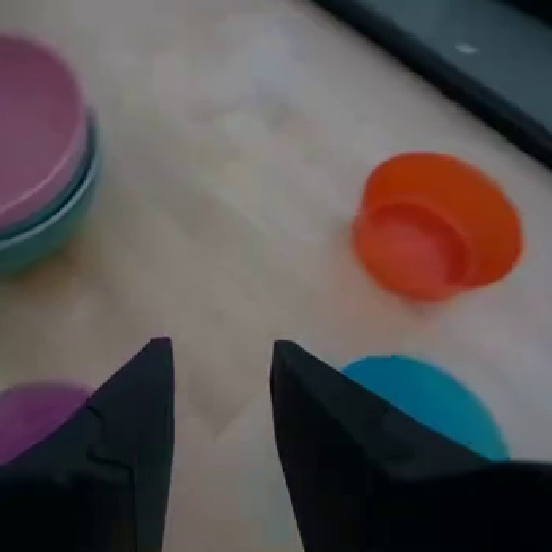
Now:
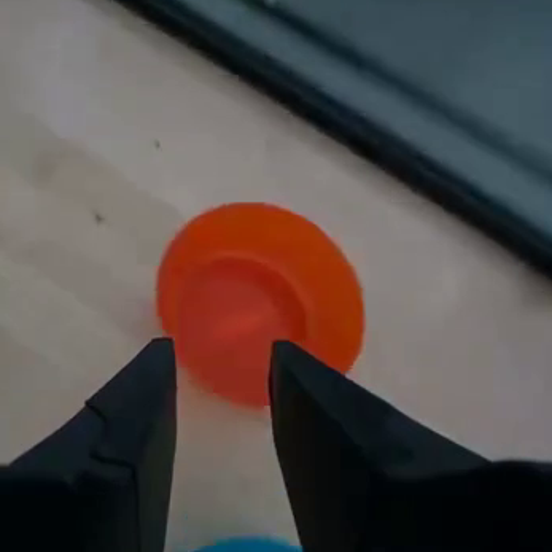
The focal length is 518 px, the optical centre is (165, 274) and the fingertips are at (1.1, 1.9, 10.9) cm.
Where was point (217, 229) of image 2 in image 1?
[399, 174]
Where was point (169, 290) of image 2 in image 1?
[360, 215]
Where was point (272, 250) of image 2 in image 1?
[442, 195]
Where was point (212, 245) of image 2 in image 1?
[395, 188]
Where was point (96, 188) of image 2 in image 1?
[310, 138]
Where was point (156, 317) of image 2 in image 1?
[348, 231]
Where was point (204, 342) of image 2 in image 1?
[381, 254]
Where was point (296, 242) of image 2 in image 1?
[459, 188]
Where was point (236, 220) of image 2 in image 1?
[414, 166]
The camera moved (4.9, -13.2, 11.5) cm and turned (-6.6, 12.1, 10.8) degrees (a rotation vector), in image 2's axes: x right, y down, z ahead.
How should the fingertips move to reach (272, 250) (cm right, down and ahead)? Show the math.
Same point in image 1: (442, 195)
Lens distortion: small
Corrected for the turn = (442, 195) rotated by (6.6, -12.1, -10.8) degrees = (297, 103)
Shift in y = 103 − 250 = -147 px
Pixels from centre = 103 − 274 = -171 px
Depth = (focal length × move down − pixels from centre × move ahead) ÷ shift = (518 × (-13.2) − (-171) × 11.5) ÷ (-147) = (-6837.6 − (-1966.5)) ÷ (-147) = -4871.1 ÷ (-147) = 33.1 cm
Right of the camera = (x − centre x) × depth ÷ focal length = (272 − 165) × 33.1 ÷ 518 = 6.8 cm
Down from the camera = (y − centre y) × depth ÷ focal length = (250 − 274) × 33.1 ÷ 518 = -1.5 cm
Offset = (right, down, depth) − fingertips = (6.8, -1.5, 33.1) − (1.1, 1.9, 10.9) = (5.7, -3.4, 22.2) cm
If I closed now, would that point be between the fingertips? no
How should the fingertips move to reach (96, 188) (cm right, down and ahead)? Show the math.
Same point in image 1: (310, 138)
Lens distortion: small
Corrected for the turn = (310, 138) rotated by (6.6, -12.1, -10.8) degrees = (167, 62)
Shift in y = 62 − 188 = -126 px
Pixels from centre = 62 − 274 = -212 px
Depth = (focal length × move down − pixels from centre × move ahead) ÷ shift = (518 × (-13.2) − (-212) × 11.5) ÷ (-126) = (-6837.6 − (-2438)) ÷ (-126) = -4399.6 ÷ (-126) = 34.9 cm
Right of the camera = (x − centre x) × depth ÷ focal length = (96 − 165) × 34.9 ÷ 518 = -4.6 cm
Down from the camera = (y − centre y) × depth ÷ focal length = (188 − 274) × 34.9 ÷ 518 = -5.8 cm
Offset = (right, down, depth) − fingertips = (-4.6, -5.8, 34.9) − (1.1, 1.9, 10.9) = (-5.7, -7.7, 24.0) cm
If I closed now, would that point be between the fingertips? no
